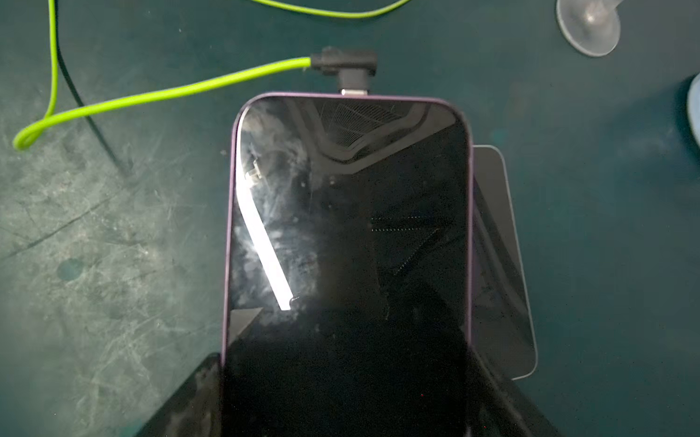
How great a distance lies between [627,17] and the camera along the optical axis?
1.054 ft

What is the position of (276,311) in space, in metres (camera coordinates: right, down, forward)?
(-0.020, 0.023, 0.087)

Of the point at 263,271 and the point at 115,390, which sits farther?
the point at 115,390

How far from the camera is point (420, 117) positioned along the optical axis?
3.64 inches

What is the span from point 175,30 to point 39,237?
13.7 cm

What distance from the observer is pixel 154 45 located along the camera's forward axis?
0.19 meters

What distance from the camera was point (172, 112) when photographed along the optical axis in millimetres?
186

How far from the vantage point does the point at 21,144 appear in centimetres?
16.1

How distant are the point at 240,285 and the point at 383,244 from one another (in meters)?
0.04

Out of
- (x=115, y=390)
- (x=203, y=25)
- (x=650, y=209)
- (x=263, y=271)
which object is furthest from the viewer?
(x=650, y=209)

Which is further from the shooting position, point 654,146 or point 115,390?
point 654,146

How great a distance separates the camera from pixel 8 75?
16.2 cm

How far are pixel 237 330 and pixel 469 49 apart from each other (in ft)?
0.88

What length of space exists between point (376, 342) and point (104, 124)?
192mm

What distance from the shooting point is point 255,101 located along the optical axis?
8.7 centimetres

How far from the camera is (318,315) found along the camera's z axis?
3.47 inches

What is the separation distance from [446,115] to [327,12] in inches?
6.97

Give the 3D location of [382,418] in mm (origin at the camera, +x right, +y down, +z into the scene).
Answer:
(8, 50, 89)

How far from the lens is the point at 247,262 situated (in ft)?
0.29

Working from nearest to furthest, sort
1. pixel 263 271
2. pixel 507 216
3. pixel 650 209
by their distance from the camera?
pixel 263 271 → pixel 507 216 → pixel 650 209

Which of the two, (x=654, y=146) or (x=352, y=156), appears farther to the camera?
(x=654, y=146)

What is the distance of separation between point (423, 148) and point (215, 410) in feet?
0.28

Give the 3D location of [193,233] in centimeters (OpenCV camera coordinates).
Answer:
(-9.2, 0.8, 18.2)
